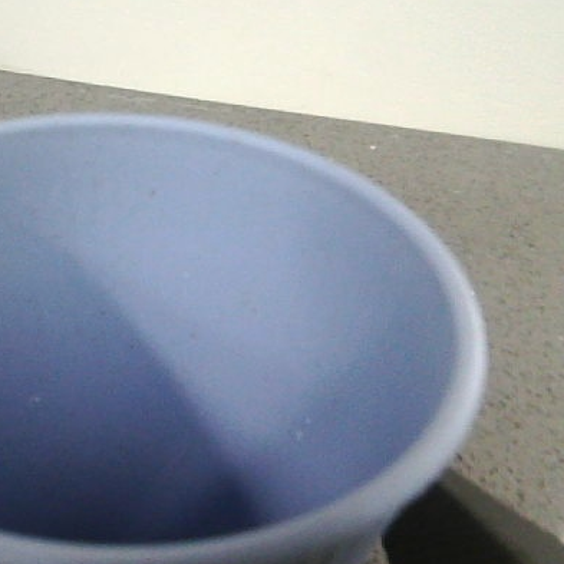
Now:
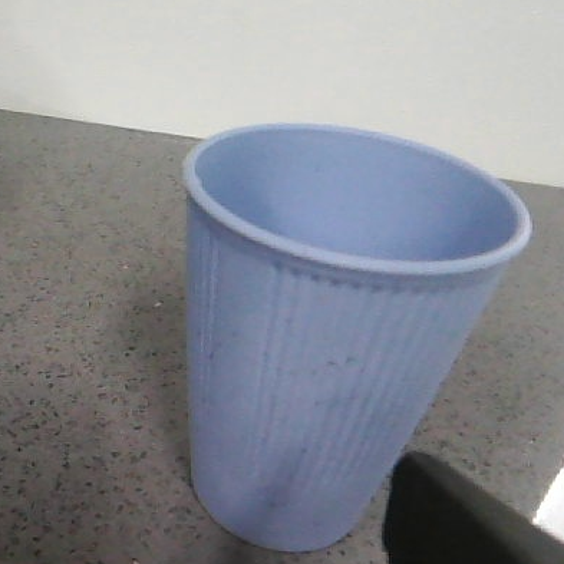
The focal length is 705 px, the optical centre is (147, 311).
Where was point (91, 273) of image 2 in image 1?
out of view
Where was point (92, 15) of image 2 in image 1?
out of view
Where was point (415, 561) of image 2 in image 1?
on the gripper
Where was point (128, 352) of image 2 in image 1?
out of view
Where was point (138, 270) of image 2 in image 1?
hidden
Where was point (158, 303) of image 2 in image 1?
hidden
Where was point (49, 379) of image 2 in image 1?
out of view
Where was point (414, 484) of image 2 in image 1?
on the gripper
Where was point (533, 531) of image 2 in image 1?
on the gripper
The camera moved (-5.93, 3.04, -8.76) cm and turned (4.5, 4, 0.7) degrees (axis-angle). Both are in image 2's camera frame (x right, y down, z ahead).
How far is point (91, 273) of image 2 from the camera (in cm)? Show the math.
In image 1: out of view, so can't triangulate
Depth ≈ 33.2 cm
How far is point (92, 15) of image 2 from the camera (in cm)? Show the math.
In image 1: out of view, so can't triangulate
Depth ≈ 45.5 cm
